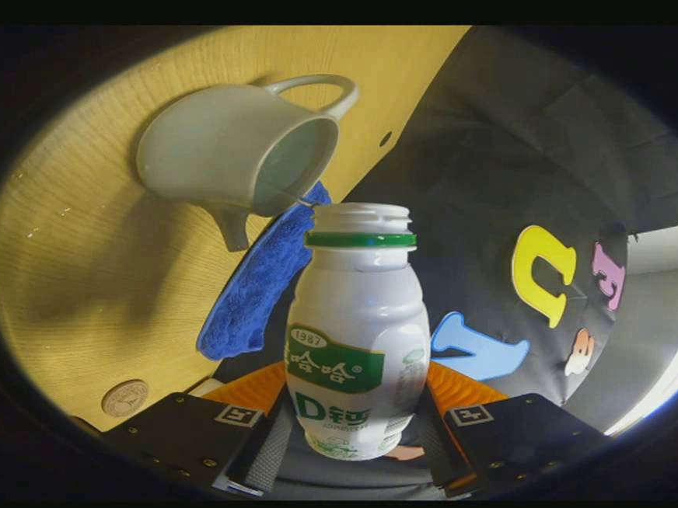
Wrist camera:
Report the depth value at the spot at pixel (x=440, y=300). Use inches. 21.0 inches, roughly.
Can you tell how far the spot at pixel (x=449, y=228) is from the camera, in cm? About 56.6 centimeters from the camera.
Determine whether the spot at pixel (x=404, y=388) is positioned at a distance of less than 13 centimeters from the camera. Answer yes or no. yes
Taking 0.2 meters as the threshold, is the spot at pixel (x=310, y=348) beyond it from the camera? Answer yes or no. no
